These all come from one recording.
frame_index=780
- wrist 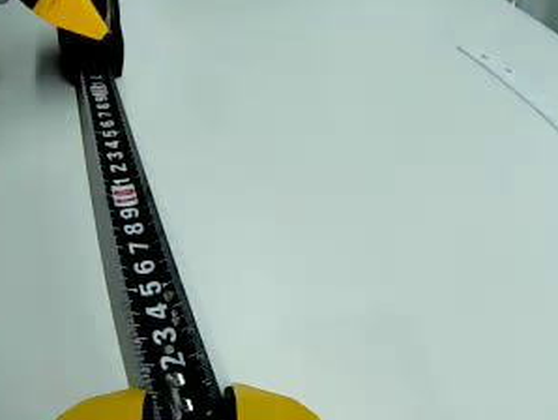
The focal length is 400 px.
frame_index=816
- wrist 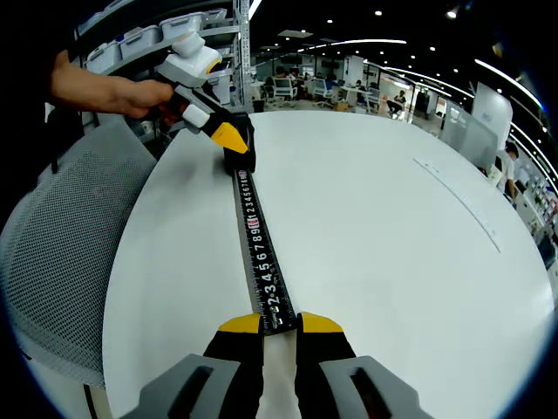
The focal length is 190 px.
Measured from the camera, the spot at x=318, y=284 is 14.7 centimeters away.
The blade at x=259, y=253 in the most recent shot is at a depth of 15.0 centimeters.
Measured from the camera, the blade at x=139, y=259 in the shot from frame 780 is 14.4 centimeters away.
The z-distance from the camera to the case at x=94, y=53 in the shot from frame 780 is 23.0 centimeters.
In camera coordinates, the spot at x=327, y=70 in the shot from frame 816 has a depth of 393.9 centimeters.
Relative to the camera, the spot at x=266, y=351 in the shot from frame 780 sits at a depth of 14.5 centimeters.
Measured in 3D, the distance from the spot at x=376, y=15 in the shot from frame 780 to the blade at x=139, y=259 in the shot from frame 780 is 42.2 centimeters.
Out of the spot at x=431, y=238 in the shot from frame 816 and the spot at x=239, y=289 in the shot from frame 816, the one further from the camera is the spot at x=431, y=238 in the shot from frame 816.
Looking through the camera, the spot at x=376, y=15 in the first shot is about 43.2 centimeters away.
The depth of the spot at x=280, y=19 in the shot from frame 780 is 36.4 centimeters.
